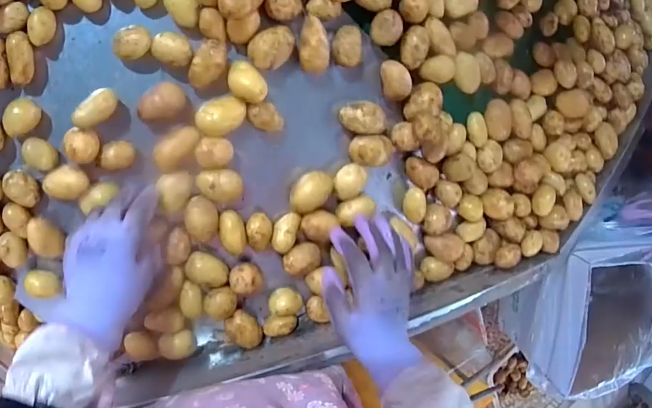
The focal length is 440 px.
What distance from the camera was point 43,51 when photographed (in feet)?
1.280

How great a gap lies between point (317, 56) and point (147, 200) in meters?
0.242

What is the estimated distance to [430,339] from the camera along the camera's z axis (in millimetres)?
1209

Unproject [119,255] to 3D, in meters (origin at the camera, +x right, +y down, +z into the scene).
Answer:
(-0.192, 0.047, 0.373)

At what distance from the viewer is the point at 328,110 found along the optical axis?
1.728 feet

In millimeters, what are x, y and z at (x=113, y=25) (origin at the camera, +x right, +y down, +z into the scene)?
(-221, -207, 412)

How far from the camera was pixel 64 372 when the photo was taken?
288mm

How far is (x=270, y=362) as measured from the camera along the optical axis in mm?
529

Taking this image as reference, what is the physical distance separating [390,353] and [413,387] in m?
0.046

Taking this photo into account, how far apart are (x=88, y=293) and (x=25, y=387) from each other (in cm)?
10.8

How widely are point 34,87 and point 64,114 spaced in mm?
51

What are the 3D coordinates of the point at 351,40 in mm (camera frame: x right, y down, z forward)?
(37, -188, 480)

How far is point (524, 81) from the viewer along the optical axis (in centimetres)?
58.4

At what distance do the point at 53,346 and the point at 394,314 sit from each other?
0.346 m

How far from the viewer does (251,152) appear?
19.55 inches

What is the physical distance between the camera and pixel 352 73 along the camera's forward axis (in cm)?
51.9

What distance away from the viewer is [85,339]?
0.316m
